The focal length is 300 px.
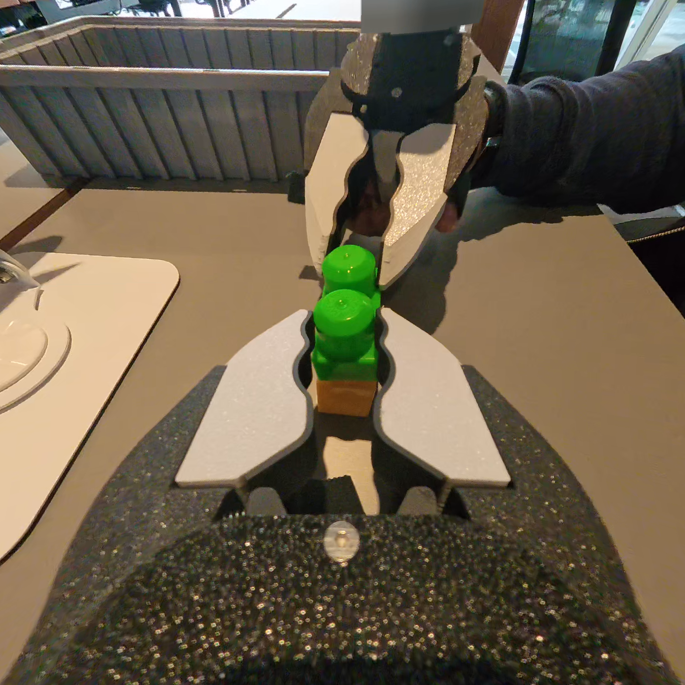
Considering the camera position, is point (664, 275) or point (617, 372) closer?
point (617, 372)

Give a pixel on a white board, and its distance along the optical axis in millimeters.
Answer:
[86, 350], 208 millimeters

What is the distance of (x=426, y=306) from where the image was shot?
0.781 feet

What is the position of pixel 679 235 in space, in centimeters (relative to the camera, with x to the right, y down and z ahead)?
(29.0, -9.2, 25.2)

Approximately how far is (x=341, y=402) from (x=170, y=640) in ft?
0.42

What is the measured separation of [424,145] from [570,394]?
0.18 meters

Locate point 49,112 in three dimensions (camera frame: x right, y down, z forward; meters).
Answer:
(-0.298, -0.234, 0.304)

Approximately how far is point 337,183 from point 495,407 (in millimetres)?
137

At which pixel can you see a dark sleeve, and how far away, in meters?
(585,139), 0.259 meters

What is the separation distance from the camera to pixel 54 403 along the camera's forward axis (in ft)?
0.61

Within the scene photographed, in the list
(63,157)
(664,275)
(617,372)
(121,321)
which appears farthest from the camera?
(63,157)

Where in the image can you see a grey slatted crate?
[163, 119]

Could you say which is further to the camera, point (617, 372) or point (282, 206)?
point (282, 206)

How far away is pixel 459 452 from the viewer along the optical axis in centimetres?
6.7

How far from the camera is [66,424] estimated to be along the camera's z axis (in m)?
0.18

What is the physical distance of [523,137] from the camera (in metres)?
0.25

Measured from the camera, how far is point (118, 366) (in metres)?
0.20

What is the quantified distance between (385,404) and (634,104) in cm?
37.2

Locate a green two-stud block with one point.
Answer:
[345,331]

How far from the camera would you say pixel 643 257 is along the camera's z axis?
28.2cm

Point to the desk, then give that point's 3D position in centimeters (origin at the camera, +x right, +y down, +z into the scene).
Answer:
(528,350), at (13.4, 0.5, 21.3)

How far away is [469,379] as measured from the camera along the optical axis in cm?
8.7

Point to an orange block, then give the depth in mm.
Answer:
[345,398], 161 mm
